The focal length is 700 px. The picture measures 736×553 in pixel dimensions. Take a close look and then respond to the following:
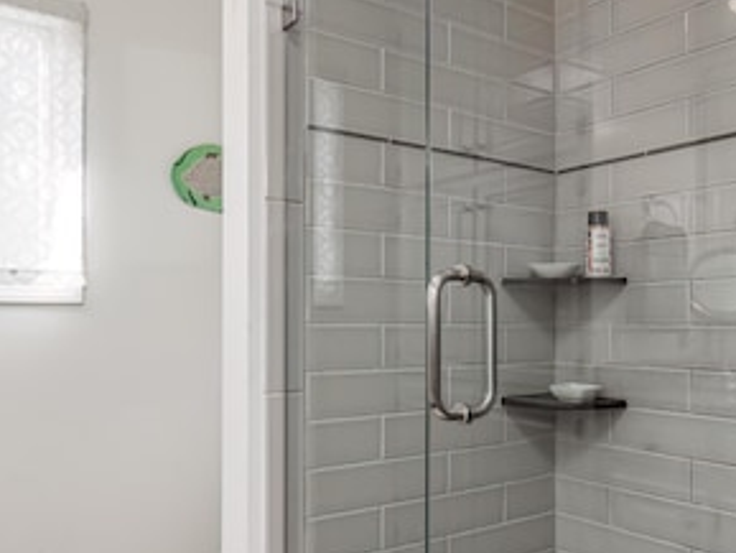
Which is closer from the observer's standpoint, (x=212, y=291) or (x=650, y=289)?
(x=650, y=289)

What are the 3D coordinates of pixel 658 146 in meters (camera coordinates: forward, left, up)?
(1.92, -0.76, 0.33)

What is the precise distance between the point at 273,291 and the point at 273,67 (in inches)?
19.8

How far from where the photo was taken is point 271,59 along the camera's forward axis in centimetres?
161

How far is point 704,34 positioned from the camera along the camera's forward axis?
6.05ft

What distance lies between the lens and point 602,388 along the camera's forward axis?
1.95 m

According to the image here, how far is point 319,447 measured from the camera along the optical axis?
62.0 inches

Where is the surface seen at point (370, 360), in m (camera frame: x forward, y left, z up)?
(1.59, 0.00, -0.20)

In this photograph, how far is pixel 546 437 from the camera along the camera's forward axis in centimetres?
190

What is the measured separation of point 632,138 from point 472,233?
588 millimetres

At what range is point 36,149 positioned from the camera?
238 centimetres

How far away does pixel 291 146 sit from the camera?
1.62 meters

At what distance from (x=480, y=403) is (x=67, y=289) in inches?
59.8

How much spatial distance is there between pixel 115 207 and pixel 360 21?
1.30 meters

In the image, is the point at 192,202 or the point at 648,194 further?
the point at 192,202

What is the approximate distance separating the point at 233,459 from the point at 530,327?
2.78ft

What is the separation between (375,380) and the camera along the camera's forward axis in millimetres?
1588

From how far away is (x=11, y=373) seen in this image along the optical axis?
229cm

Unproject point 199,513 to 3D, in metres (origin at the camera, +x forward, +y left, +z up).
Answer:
(2.62, 0.65, -0.92)

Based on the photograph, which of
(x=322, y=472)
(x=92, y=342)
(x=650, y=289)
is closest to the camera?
(x=322, y=472)

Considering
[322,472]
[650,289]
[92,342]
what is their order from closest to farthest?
[322,472] → [650,289] → [92,342]

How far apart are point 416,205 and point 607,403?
2.66 ft
